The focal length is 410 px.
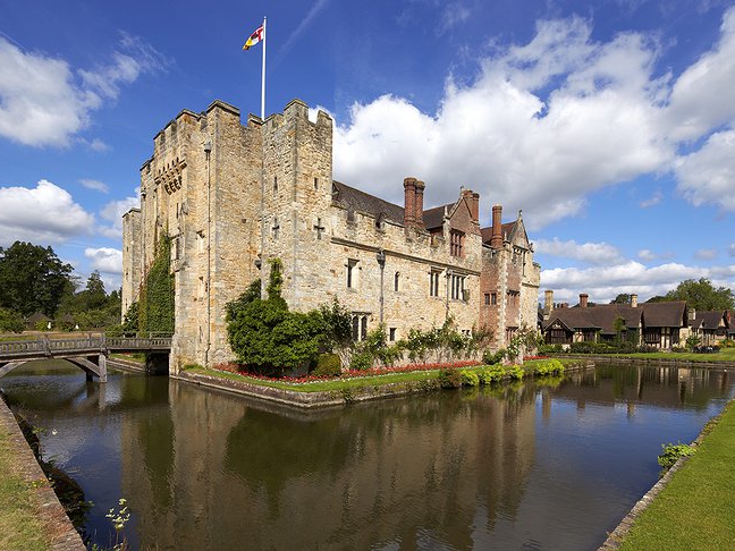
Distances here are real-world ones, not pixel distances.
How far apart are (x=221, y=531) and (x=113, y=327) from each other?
31.7 m

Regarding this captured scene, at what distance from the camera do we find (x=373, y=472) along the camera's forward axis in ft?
31.7

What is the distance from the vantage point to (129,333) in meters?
29.0

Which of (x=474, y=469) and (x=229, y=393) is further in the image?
(x=229, y=393)

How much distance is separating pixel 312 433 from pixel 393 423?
3.05 m

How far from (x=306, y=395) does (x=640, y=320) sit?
5189 centimetres

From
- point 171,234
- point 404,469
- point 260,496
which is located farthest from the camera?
point 171,234

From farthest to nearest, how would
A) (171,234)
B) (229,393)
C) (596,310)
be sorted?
(596,310) > (171,234) > (229,393)

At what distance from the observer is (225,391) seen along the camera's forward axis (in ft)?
61.5

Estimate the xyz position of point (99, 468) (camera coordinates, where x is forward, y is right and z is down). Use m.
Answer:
(9.69, -6.41, 4.61)

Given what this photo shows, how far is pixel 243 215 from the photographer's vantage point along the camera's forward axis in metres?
24.1

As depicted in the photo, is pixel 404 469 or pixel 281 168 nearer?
pixel 404 469

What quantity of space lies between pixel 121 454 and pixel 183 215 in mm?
16556

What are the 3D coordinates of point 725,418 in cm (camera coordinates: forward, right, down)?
(1291, 1123, 450)

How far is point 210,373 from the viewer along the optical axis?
2104 centimetres

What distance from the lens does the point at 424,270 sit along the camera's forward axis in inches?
1034

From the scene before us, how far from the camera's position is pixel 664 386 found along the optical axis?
2574 cm

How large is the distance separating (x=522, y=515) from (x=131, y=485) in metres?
8.04

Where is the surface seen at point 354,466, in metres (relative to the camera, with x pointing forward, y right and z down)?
(9.99, -0.32, 4.68)

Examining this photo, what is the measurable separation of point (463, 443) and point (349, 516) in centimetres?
551

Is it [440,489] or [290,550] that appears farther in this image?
[440,489]

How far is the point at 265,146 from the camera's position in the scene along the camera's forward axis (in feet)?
72.0

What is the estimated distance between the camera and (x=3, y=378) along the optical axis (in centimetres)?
2273
